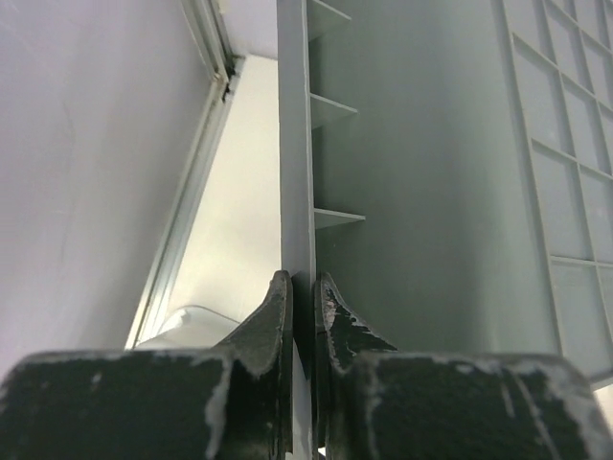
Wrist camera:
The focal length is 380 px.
Operator: what's the gap in depth from the point at (412, 303) to the point at (30, 329)
Round it. Spell it out.
Robot: Seven inches
Operator: the point at (109, 104) vs the point at (111, 397), which is further away
Robot: The point at (109, 104)
Operator: What's the camera depth reading for the point at (157, 207)? Round it. Spell it out.
Robot: Nineteen inches
Operator: Need depth of the point at (115, 315) from the camera. Round it. Spell it out.
Robot: Eighteen inches
Operator: depth of the point at (133, 264)
Round it. Spell it out.
Robot: Eighteen inches
